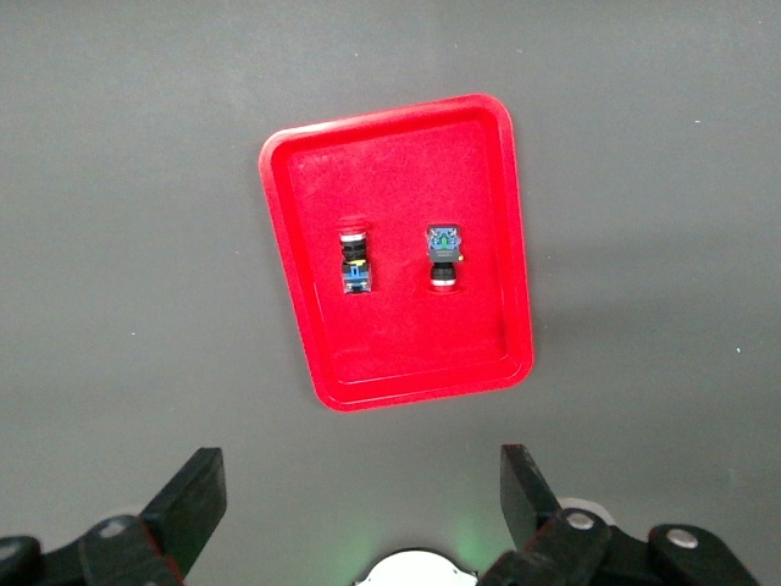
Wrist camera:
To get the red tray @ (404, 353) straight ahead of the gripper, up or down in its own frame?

Shift down.

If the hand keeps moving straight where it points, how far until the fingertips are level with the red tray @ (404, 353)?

Something like 41.9 centimeters.

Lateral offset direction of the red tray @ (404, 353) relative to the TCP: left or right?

Right, no doubt.

